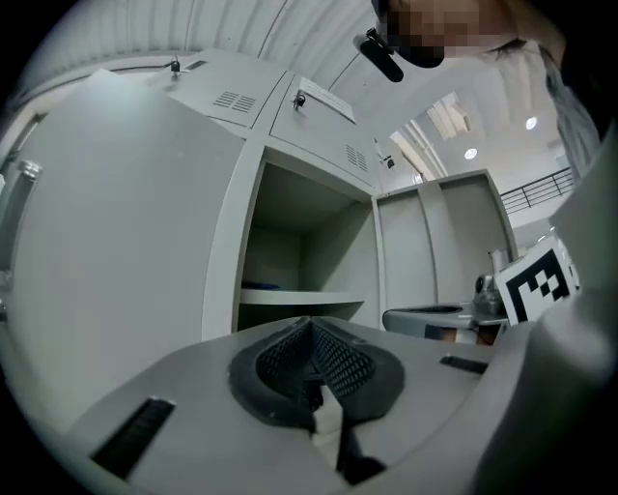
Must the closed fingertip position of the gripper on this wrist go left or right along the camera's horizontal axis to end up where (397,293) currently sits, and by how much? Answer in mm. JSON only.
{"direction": "right", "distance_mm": 157}

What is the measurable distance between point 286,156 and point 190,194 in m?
0.155

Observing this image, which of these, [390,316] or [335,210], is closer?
[390,316]

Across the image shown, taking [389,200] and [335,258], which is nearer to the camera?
[389,200]

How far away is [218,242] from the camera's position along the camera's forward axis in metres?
0.135

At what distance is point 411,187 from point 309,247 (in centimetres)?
40.1

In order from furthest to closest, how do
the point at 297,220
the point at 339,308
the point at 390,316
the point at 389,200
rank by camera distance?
the point at 297,220, the point at 339,308, the point at 389,200, the point at 390,316

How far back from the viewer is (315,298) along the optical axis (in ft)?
0.780

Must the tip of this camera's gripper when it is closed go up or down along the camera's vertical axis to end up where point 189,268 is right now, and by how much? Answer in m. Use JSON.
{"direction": "up", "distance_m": 0.034}

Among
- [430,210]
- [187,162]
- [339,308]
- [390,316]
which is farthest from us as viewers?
[339,308]

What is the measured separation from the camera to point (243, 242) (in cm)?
15.7

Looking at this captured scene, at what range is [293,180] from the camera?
295mm

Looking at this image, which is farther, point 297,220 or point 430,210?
point 297,220

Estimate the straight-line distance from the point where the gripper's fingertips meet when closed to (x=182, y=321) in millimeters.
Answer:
125

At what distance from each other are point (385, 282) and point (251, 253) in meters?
0.454

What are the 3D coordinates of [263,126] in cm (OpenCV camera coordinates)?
(-7.7, -20.4, 19.6)

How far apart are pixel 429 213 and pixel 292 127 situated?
0.303 metres

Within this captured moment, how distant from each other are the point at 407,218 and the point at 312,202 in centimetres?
23.3

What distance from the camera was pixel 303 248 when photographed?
61.2cm

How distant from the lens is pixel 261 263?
537 mm

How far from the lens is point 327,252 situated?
45.8 cm

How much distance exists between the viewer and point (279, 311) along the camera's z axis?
20.98 inches

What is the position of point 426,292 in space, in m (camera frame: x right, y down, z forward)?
(0.204, 0.078, 0.209)

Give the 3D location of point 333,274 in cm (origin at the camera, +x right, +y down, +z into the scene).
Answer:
(7.1, 7.6, 41.7)

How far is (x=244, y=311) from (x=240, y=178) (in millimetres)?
457

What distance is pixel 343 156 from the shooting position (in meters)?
0.283

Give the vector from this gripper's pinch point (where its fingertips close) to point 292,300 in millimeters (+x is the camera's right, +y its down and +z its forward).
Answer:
(-35, 28, 109)
